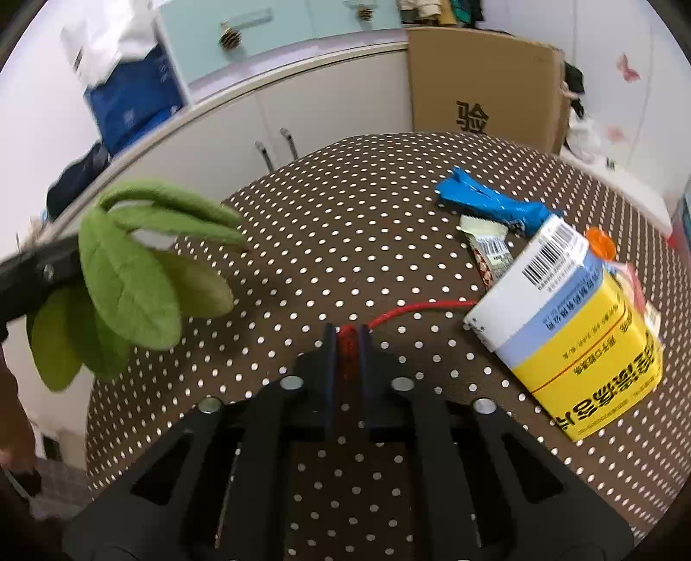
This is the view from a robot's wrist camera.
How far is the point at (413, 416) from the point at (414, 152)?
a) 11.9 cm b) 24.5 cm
b)
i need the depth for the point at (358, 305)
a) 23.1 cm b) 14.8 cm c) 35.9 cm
b)
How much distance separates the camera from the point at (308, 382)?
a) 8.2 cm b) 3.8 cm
a)
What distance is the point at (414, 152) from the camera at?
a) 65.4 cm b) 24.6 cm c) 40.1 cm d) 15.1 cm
b)
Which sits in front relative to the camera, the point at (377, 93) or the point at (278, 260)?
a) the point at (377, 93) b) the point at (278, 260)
b)
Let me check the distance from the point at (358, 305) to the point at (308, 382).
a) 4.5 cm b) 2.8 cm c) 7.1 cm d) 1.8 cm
c)
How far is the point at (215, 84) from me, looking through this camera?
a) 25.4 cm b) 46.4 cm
b)
